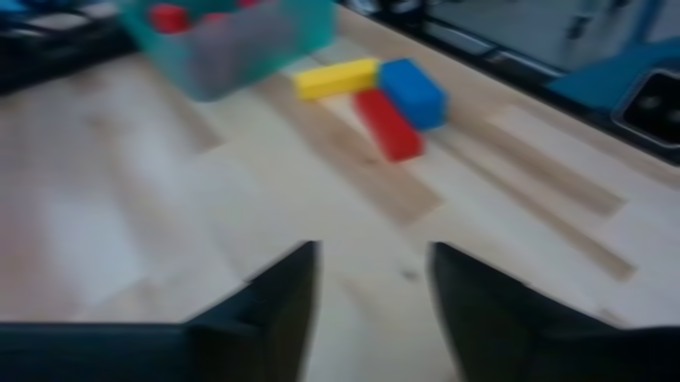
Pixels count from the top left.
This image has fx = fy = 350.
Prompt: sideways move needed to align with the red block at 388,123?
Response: 0.023m right

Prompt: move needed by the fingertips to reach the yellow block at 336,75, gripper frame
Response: 0.017m left; 0.050m up; 0.229m forward

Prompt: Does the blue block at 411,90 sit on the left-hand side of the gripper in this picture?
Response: nope

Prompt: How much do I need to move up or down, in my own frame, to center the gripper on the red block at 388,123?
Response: 0.017m up

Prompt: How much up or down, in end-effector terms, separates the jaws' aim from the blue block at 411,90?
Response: 0.041m up

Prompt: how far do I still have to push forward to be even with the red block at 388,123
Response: about 0.166m

